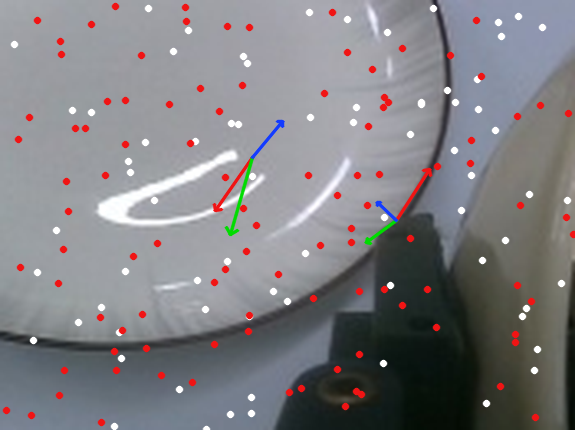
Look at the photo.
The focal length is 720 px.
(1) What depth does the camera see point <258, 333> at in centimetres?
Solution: 19.3 cm, roughly.
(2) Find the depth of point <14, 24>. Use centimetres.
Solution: The depth is 20.8 cm.
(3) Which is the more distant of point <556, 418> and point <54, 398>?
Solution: It's point <54, 398>.
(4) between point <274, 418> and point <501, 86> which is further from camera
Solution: The more distant is point <501, 86>.
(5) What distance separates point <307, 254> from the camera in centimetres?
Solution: Around 18.7 cm.
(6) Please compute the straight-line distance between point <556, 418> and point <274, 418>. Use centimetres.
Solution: Approximately 13.1 cm.
